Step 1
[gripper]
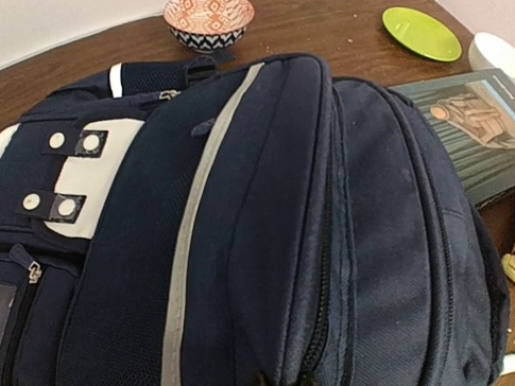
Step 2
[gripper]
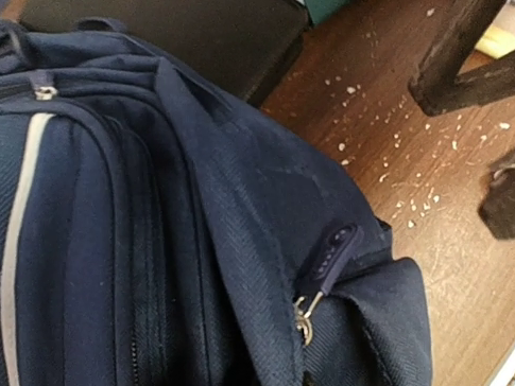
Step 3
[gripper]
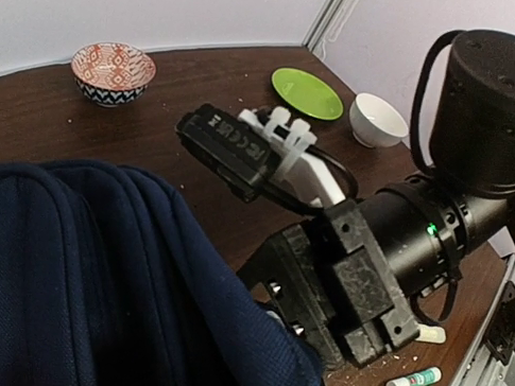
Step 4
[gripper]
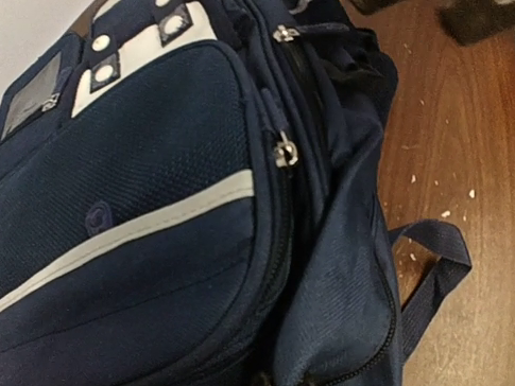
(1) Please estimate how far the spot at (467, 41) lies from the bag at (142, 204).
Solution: About 12.5 cm apart.
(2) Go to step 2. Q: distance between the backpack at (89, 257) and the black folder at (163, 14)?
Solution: approx 16.7 cm
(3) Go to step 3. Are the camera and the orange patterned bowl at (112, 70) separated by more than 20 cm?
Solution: Yes
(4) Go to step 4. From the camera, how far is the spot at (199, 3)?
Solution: 22.2 cm, roughly.
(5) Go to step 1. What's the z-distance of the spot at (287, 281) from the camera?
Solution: 9.9 cm or so.
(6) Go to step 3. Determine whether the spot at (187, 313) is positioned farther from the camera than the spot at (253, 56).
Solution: No
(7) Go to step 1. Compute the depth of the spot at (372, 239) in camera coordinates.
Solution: 12.7 cm from the camera.
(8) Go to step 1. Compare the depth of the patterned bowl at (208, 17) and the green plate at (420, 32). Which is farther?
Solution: I think the green plate.
